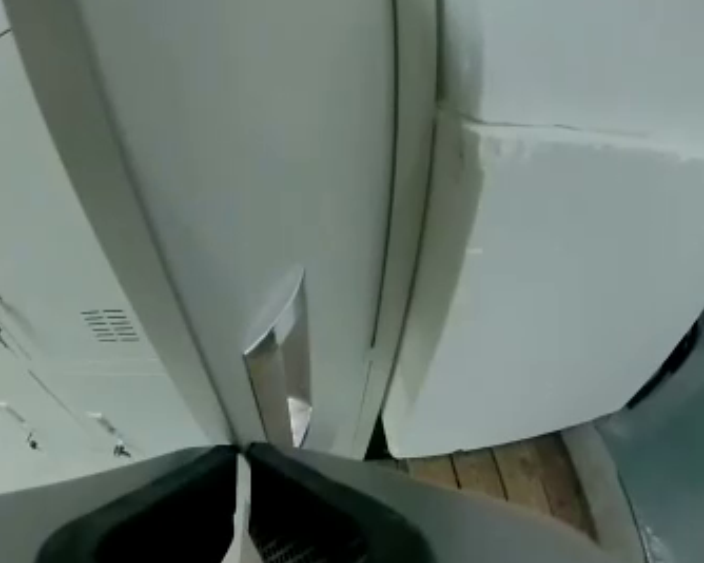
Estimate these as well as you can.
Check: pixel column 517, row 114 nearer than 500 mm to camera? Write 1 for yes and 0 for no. 1
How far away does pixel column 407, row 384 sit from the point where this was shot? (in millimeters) Roughly 411 mm.
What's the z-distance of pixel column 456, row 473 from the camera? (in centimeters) It's 58.8 cm away.
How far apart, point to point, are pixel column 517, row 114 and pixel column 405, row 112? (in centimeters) 8.3 cm
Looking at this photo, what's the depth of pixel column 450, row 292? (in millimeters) About 284 mm from the camera.
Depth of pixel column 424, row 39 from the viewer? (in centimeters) Approximately 21.4 cm.
